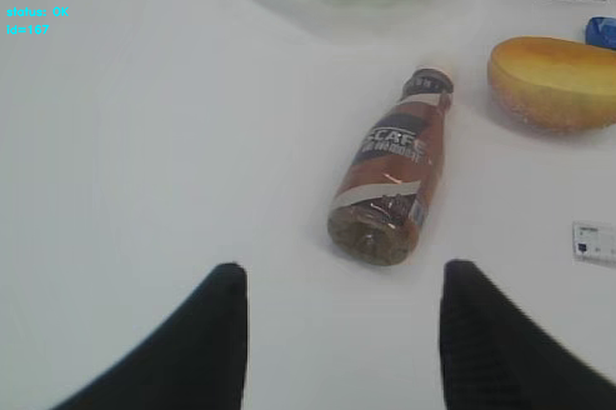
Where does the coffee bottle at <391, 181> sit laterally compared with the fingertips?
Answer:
right 1.2 inches
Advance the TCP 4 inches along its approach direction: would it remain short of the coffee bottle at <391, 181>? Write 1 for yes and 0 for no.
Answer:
1
